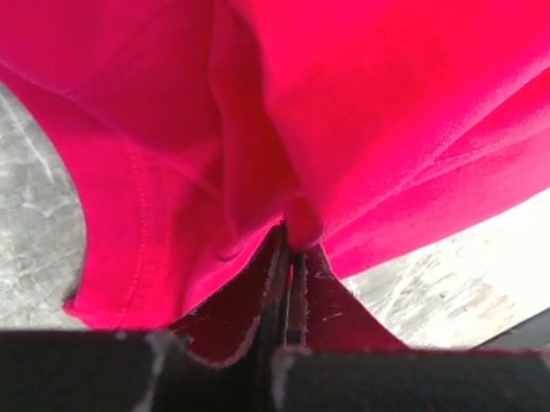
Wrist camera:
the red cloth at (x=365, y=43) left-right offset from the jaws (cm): right by 1.8
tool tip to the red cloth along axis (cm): 3.4
